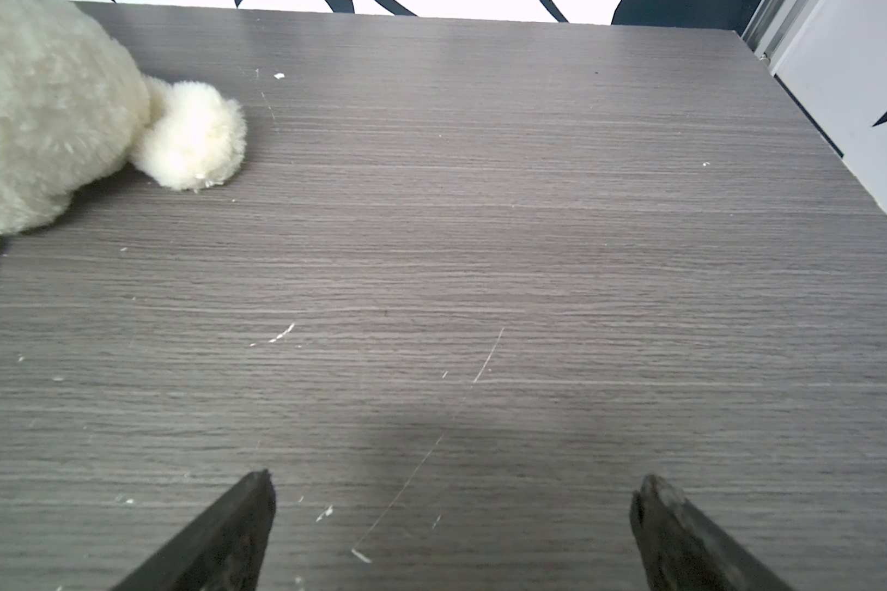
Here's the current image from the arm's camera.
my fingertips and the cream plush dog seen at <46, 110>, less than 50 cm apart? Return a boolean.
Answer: true
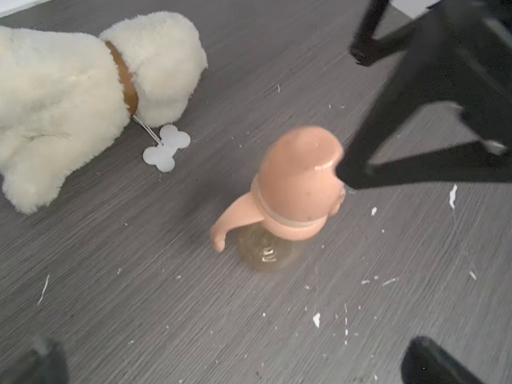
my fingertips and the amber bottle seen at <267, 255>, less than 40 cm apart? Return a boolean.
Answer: true
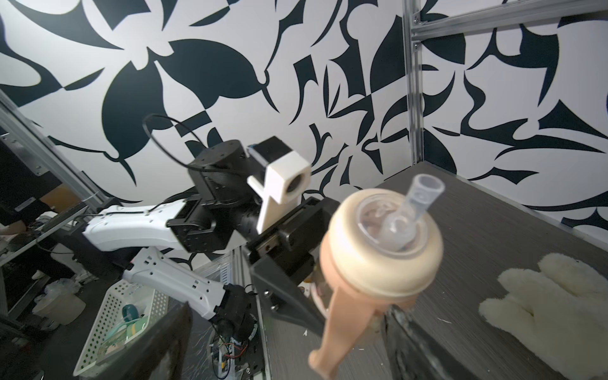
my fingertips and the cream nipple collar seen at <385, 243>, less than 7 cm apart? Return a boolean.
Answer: true
